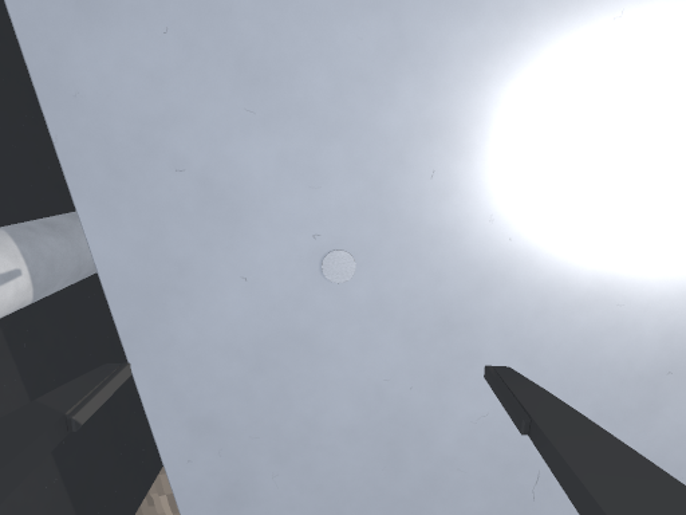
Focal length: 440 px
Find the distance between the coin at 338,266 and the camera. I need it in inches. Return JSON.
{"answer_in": 13.1}

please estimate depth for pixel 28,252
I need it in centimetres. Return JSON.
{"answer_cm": 46.5}

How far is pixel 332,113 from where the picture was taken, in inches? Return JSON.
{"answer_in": 12.2}

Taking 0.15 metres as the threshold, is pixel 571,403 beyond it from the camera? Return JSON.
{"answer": true}

